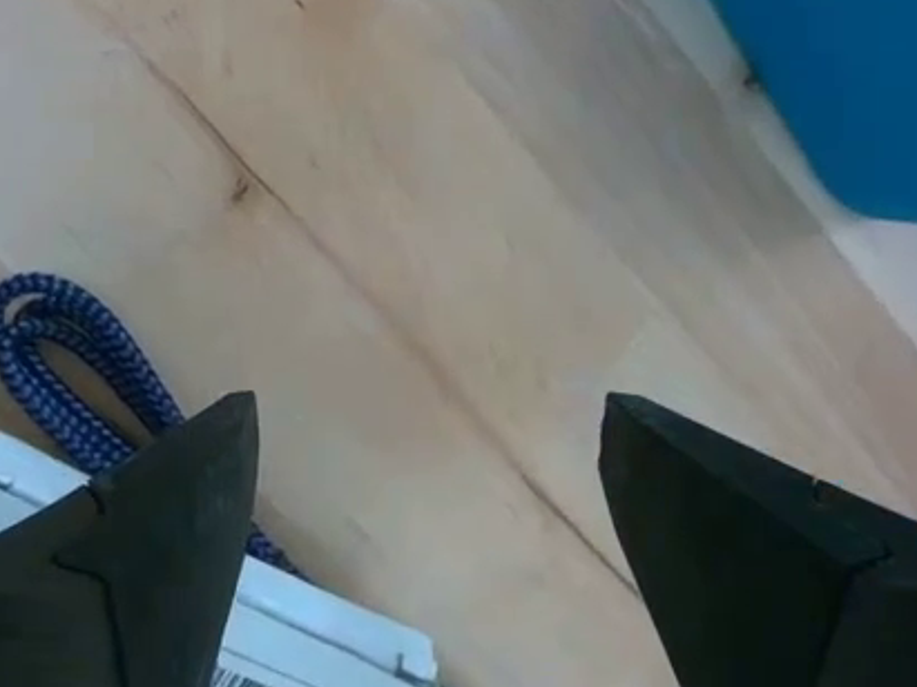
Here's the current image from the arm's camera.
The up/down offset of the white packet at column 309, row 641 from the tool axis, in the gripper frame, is 0.036 m down.
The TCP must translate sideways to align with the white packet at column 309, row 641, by 0.021 m to the left.
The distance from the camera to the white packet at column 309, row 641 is 0.117 m.
